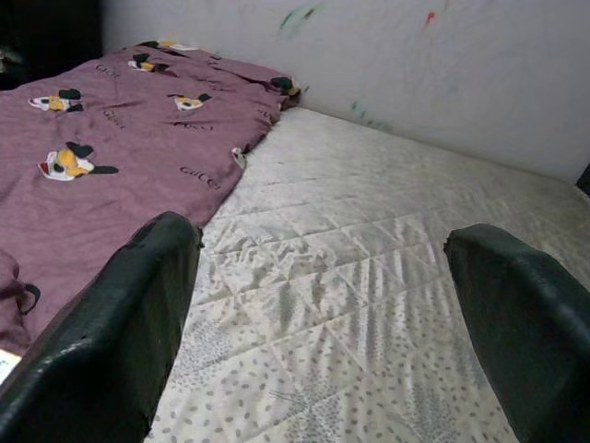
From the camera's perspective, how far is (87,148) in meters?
0.770

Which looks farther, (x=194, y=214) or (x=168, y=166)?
(x=168, y=166)

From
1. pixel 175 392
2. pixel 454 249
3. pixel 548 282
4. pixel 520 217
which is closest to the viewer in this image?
pixel 548 282

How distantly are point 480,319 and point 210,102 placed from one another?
1107 millimetres

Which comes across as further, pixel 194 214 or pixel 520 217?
pixel 520 217

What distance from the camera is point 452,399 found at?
49.4 cm

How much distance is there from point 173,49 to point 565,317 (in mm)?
1459

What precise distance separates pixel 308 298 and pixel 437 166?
2.631ft

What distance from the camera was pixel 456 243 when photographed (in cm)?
10.0

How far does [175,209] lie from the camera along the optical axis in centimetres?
66.4

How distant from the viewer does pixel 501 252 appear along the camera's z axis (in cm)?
7.9

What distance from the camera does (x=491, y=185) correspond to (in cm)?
116.5

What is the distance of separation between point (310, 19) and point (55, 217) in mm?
1028

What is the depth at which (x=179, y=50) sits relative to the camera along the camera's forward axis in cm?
130.5

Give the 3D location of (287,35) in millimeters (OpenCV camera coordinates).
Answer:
(-23, -627, 1281)

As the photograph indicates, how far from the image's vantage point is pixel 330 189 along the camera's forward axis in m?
0.903

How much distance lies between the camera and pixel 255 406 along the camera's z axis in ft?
1.408

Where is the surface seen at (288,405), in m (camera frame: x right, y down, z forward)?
(-0.007, 0.218, 0.438)

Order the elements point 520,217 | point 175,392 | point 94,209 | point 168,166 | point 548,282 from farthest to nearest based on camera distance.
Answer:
point 520,217
point 168,166
point 94,209
point 175,392
point 548,282

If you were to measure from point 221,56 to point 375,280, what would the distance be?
105.5 centimetres

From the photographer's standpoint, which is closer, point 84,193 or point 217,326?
point 217,326

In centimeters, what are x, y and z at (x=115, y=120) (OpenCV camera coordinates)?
(-42.6, -23.5, 89.5)

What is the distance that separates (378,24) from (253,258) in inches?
38.43
